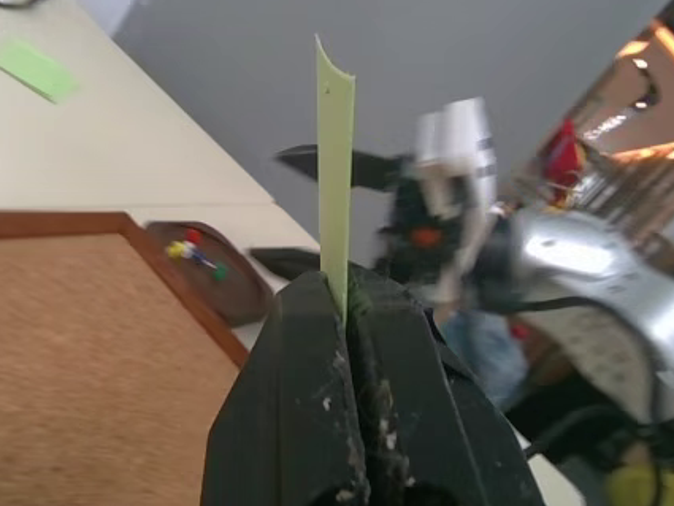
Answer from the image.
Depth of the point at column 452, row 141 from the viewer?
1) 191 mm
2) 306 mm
2
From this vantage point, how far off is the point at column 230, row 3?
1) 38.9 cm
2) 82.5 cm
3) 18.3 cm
2
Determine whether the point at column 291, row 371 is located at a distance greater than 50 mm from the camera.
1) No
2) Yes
2
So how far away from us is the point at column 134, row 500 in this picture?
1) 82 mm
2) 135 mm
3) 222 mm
3
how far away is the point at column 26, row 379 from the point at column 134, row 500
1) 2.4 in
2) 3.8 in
1
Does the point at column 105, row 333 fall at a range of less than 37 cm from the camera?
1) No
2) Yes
2
